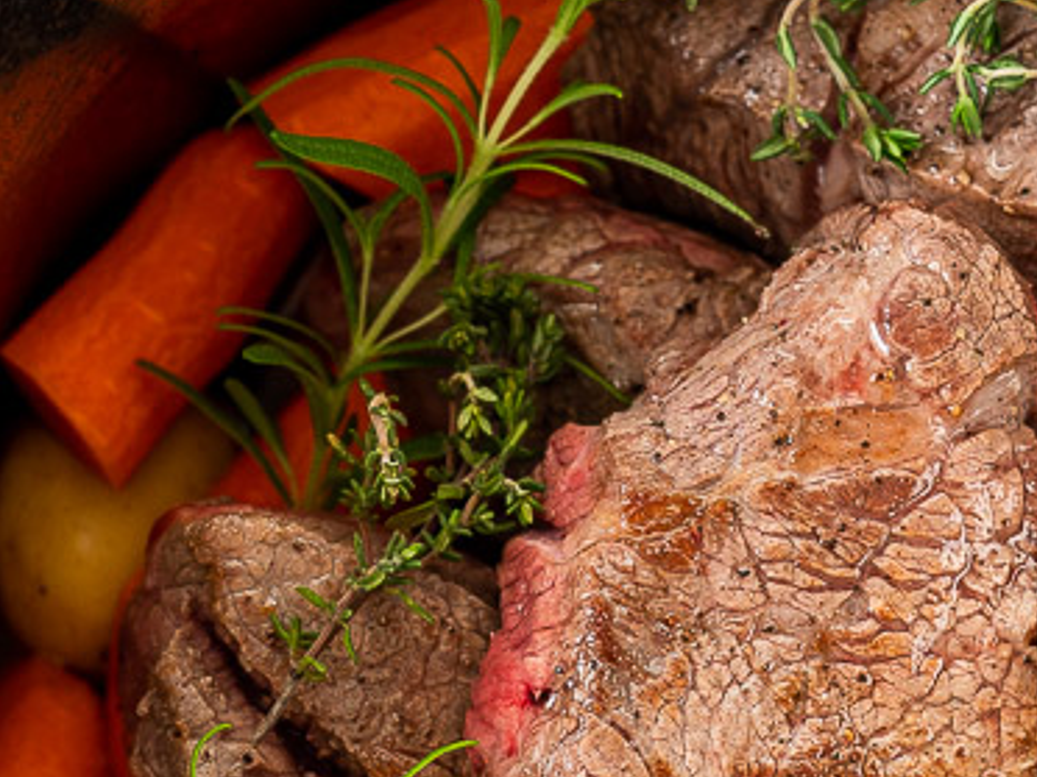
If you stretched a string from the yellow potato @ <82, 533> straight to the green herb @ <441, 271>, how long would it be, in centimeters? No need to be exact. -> 6 cm
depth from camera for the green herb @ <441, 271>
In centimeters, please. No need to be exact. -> 47 cm
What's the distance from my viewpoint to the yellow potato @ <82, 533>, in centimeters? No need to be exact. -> 48 cm
